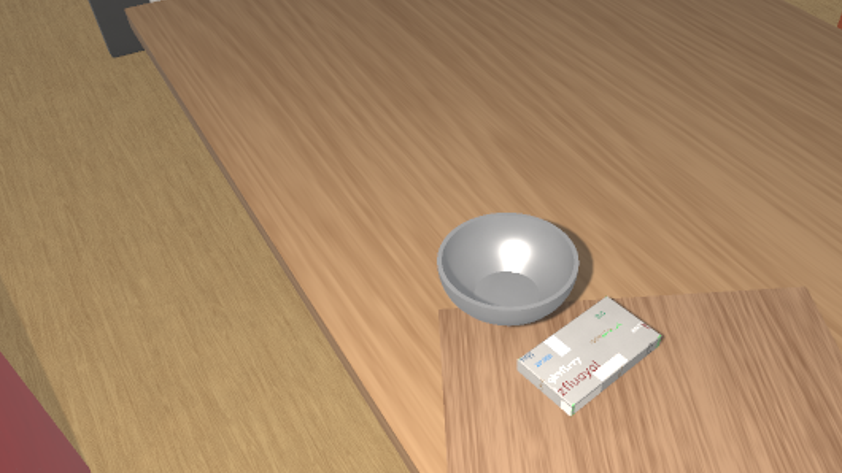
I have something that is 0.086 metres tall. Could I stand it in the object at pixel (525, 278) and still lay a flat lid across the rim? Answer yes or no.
No
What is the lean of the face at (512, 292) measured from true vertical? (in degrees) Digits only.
90
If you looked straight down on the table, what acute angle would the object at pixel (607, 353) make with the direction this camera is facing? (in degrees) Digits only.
55
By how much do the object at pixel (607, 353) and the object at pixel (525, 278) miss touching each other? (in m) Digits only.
0.015
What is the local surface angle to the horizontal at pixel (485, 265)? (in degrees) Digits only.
38
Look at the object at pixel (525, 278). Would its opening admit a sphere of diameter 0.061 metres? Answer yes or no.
Yes
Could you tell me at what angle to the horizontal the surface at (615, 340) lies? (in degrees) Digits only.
0
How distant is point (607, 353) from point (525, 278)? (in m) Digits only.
0.103
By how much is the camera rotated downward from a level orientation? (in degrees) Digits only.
42
